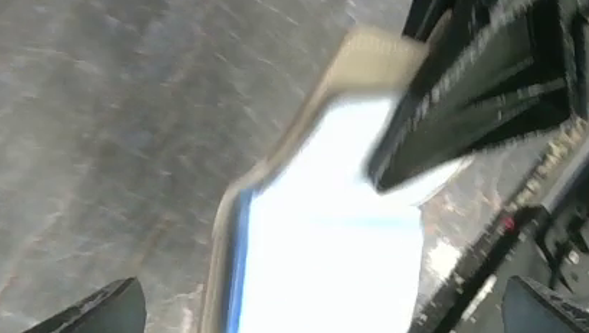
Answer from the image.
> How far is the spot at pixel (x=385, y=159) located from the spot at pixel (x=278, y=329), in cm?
~7.8 centimeters
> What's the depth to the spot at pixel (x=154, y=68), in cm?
Its depth is about 33.1 centimeters.
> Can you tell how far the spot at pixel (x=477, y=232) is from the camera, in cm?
Somewhere near 45.7 centimeters.
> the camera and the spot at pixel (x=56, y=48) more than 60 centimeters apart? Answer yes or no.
No
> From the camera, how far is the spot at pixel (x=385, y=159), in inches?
It's roughly 9.1 inches from the lens.
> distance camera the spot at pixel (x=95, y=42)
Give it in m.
It's roughly 0.316 meters from the lens.
